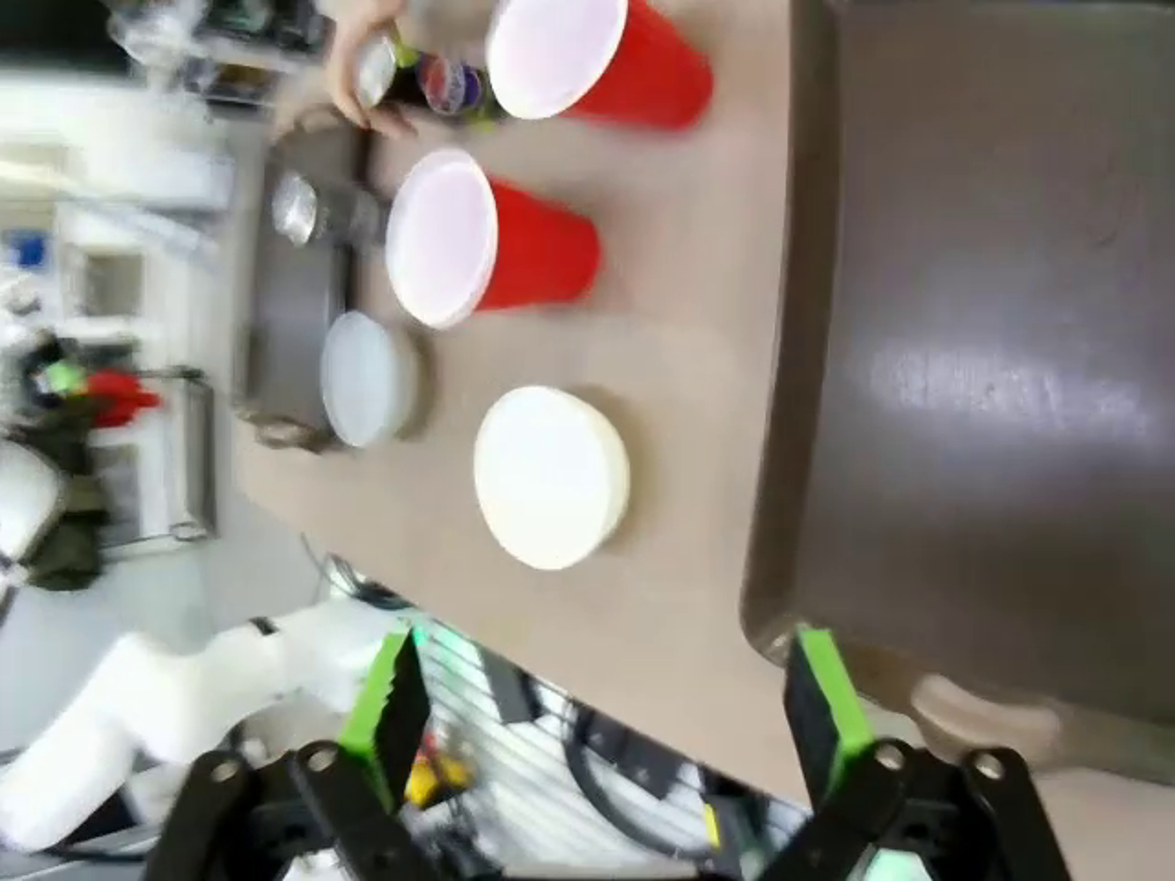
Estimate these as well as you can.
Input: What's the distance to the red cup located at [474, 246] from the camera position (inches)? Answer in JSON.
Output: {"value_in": 13.4}
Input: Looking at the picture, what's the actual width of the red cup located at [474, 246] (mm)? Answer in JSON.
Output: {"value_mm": 86}
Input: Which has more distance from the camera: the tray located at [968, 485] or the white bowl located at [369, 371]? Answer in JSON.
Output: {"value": "white bowl"}
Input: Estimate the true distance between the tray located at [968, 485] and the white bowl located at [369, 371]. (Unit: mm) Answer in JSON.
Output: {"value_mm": 453}
